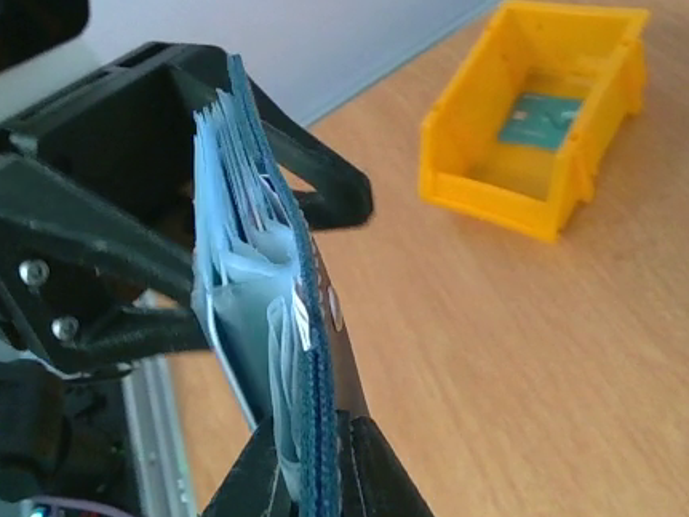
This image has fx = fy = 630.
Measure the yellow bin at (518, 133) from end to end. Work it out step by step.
Physical size ≈ 18.5 cm
Endpoints: (476, 217), (591, 6)
Size in the image = √((591 - 476)² + (217 - 6)²) = 240 px
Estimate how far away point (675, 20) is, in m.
0.536
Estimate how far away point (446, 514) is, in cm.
40.7
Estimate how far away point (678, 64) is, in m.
0.512
